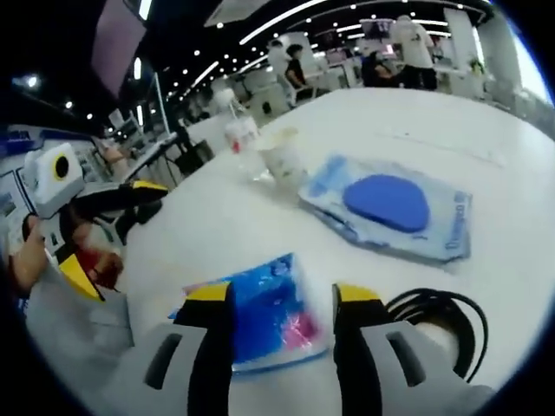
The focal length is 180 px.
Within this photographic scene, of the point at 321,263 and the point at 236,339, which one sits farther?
the point at 321,263

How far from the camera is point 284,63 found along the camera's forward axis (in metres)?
2.700

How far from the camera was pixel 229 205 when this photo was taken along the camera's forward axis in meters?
0.308

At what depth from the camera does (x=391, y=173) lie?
0.208 m

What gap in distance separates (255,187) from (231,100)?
0.160m

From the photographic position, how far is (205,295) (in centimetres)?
8.5

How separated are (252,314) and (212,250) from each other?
0.132m

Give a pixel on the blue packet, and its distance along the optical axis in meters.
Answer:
(260, 316), 0.129 meters

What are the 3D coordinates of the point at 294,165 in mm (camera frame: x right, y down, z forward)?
(18, -53, 247)

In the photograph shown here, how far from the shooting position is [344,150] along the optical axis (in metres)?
0.318

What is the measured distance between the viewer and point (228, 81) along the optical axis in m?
4.057

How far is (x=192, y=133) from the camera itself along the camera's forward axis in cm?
178.2

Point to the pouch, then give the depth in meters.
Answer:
(390, 208), 0.173 meters

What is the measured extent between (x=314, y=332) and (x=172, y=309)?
179 mm

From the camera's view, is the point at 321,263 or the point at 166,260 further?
the point at 166,260

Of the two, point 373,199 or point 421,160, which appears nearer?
point 373,199

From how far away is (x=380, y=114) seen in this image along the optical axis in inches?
15.97

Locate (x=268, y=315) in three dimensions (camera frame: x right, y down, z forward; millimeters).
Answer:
(-10, 89, 129)

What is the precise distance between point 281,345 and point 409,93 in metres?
0.891
